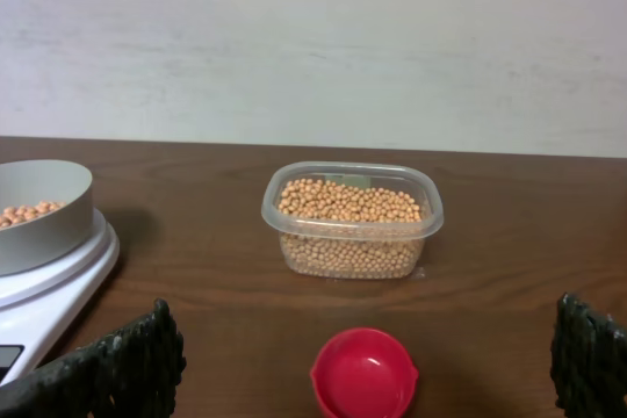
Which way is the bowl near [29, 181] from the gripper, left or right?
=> Easy: left.
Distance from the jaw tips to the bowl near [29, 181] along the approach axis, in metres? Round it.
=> The bowl near [29, 181] is 0.24m ahead.
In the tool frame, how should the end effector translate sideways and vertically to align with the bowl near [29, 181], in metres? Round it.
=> Move 0.30m left and 0.05m down.
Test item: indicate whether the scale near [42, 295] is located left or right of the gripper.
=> Should be left.
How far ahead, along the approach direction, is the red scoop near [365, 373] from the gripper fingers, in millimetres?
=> 112mm or so.
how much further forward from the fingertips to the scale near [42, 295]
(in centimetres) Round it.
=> About 16cm along the axis.
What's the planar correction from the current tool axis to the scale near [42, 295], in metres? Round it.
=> It's 0.25m left and 0.11m down.
